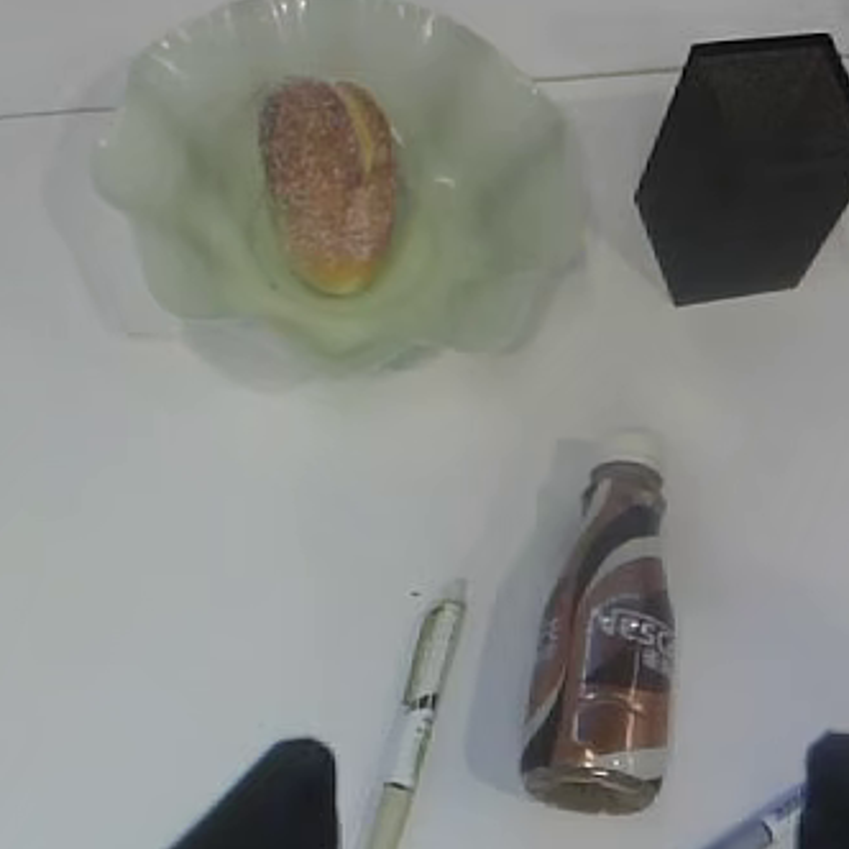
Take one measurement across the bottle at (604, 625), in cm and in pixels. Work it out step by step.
True size: about 5.5 cm
Endpoints: (540, 618), (672, 633)
Apparent size = sqrt((672 - 540)^2 + (633 - 618)^2) = 133 px
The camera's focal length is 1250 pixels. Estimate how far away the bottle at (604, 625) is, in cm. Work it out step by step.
Depth = focal length * true size / apparent size = 1250 * 5.5 / 133 = 51.7 cm
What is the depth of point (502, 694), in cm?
53.8
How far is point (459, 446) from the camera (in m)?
0.586
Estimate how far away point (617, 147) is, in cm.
68.3
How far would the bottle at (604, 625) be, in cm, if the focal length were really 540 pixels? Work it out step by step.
Depth = focal length * true size / apparent size = 540 * 5.5 / 133 = 22.3 cm
